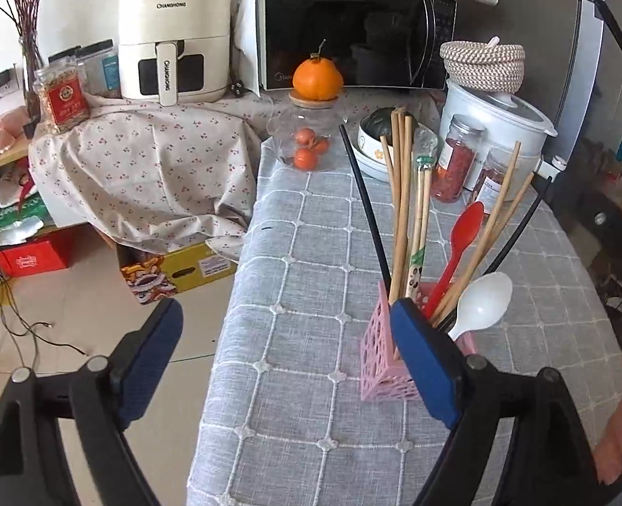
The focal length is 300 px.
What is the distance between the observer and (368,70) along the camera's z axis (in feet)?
1.710

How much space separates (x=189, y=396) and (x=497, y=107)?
79.8 centimetres

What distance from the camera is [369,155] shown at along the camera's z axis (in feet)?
1.580

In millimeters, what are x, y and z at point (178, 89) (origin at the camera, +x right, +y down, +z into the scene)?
(-225, -279, 418)

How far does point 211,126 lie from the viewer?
490mm

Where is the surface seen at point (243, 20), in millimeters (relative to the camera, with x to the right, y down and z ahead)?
(-120, -437, 425)

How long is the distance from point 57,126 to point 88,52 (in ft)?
0.596

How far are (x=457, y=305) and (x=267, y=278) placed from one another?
21.2cm

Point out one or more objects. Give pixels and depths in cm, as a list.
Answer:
- grey checked tablecloth (298, 403): 25.2 cm
- red spoon (460, 238): 22.5 cm
- orange (318, 79): 39.7 cm
- pink lattice utensil holder (383, 362): 20.4 cm
- white spoon (484, 304): 19.4 cm

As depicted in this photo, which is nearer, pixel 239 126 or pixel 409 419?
pixel 409 419

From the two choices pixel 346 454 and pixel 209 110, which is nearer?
pixel 346 454

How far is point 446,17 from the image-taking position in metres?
0.455

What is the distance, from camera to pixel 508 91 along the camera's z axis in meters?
0.387

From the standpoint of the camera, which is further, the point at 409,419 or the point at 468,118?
the point at 468,118

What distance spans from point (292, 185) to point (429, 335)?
41.7 cm

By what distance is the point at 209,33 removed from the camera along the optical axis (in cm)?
41.5

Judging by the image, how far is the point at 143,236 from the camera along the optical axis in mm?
550

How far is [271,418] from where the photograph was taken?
23.9cm
